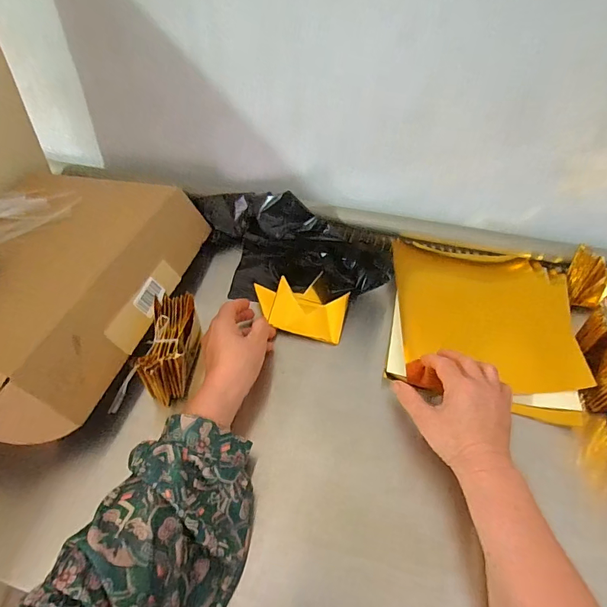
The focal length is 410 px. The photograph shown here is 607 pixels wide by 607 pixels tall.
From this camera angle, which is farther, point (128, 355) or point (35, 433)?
point (128, 355)

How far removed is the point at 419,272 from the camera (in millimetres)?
652

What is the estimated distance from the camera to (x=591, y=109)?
0.51 metres

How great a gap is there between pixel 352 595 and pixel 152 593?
165 millimetres

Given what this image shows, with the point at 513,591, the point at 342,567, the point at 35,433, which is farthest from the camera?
the point at 35,433

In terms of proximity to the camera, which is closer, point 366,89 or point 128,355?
point 128,355

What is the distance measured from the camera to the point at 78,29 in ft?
1.99

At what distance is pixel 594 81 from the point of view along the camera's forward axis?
49.4 cm

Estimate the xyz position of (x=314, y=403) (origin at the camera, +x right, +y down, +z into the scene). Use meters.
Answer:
(0.013, 0.116, 0.471)

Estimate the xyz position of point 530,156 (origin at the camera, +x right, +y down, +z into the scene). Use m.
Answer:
(0.315, -0.204, 0.565)

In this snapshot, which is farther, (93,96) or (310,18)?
(93,96)

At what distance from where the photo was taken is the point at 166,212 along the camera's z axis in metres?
0.56

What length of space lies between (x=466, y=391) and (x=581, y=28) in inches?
17.25

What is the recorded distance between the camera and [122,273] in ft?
1.61

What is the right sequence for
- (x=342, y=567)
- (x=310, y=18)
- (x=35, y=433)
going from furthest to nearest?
(x=310, y=18) > (x=35, y=433) > (x=342, y=567)

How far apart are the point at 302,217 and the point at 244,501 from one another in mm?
384

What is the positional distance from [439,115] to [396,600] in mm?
562

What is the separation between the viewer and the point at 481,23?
0.49 m

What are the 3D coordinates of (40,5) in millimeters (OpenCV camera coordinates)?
(-385, -437, 597)

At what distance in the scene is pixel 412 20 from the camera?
0.49 m

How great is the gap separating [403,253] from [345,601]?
0.48m

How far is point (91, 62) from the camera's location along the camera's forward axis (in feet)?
2.10

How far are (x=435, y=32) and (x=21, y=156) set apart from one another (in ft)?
2.07
